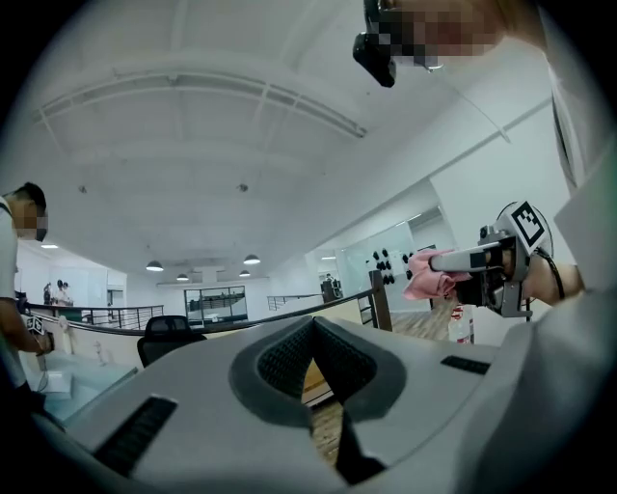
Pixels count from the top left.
which farther the spot at pixel column 276, row 186 vs the spot at pixel column 326, row 262 - the spot at pixel column 326, row 262
the spot at pixel column 235, row 290 distance from viewpoint - 574 cm
the spot at pixel column 330, row 176 distance from viewpoint - 278 cm
straight-line distance the spot at pixel column 235, row 290 to the spot at pixel column 276, row 186 - 489 cm
distance from camera to the spot at pixel column 337, row 218 - 270 cm
the spot at pixel column 285, row 116 camera range - 174 cm
